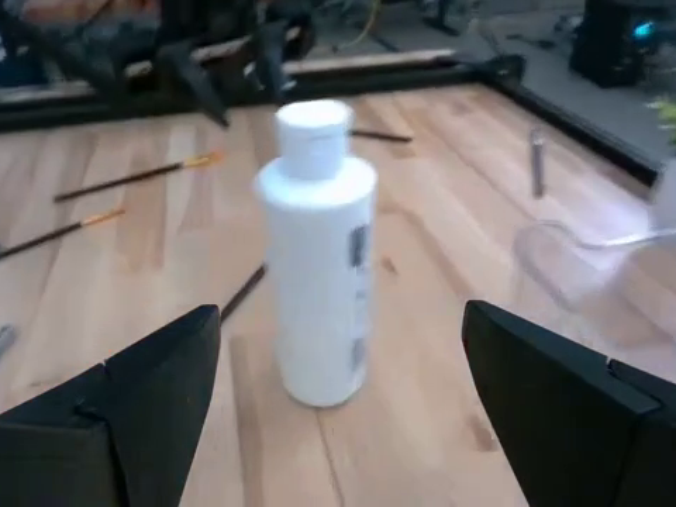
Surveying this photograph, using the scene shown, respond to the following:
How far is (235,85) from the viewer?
23.43 inches

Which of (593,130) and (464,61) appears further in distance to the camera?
(464,61)

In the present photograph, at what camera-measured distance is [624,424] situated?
0.207ft

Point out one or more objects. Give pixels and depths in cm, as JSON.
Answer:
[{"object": "bottle", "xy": [317, 254], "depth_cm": 18.9}]

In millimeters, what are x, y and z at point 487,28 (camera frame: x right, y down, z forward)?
(1355, -2038, 4199)

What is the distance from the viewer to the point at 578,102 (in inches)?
111.21

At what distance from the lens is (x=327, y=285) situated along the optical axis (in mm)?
200

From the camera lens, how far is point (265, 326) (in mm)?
306

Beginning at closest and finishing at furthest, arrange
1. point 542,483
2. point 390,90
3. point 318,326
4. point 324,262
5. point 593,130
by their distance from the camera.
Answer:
point 542,483
point 324,262
point 318,326
point 593,130
point 390,90

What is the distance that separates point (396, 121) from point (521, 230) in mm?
244

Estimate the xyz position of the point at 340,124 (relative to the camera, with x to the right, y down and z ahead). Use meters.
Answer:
(0.001, -0.049, 0.172)

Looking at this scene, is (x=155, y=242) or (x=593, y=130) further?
(x=593, y=130)

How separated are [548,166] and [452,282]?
0.221 m

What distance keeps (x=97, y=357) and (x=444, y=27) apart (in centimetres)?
461.5

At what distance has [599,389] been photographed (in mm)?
68

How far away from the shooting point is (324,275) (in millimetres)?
197

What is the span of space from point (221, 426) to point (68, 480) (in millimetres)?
215

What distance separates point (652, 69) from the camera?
3041mm
